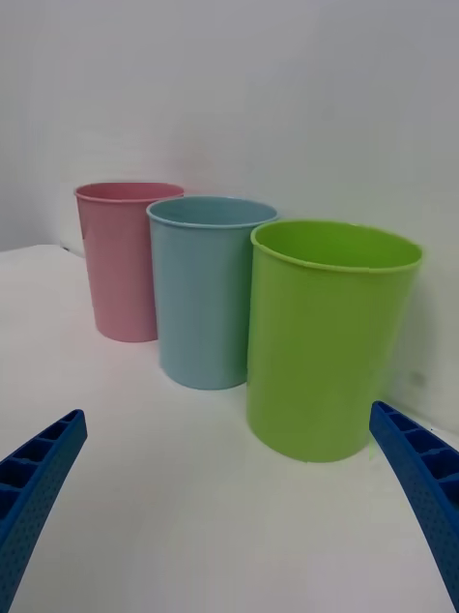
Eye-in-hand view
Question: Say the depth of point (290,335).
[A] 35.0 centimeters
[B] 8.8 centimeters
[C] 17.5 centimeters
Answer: [A]

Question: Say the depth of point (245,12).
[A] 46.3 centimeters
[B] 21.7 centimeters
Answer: [A]

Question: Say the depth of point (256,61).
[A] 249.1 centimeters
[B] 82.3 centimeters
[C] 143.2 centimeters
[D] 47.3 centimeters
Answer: [D]

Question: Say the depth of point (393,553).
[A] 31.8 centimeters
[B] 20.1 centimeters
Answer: [A]

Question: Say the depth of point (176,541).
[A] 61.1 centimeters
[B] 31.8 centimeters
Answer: [B]

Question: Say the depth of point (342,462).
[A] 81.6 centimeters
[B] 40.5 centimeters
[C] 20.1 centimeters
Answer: [B]

